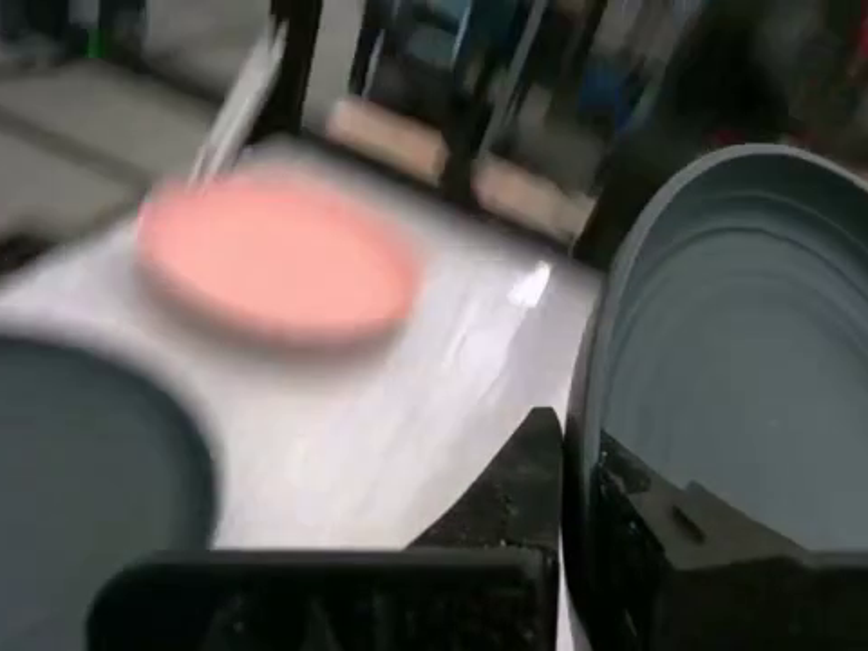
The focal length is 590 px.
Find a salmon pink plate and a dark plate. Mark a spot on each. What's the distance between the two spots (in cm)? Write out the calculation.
Salmon pink plate: pixel (279, 255), depth: about 45.9 cm
Dark plate: pixel (67, 471), depth: about 27.3 cm
Offset in the image plane: about 12.8 cm
Depth offset = 45.9 - 27.3 = 18.6 cm
Total distance = sqrt(offset in the image plane^2 + depth offset^2) = sqrt(12.8^2 + 18.6^2) = 22.6 cm
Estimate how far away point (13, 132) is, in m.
1.857
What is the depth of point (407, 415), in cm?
38.5
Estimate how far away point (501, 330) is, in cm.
50.1
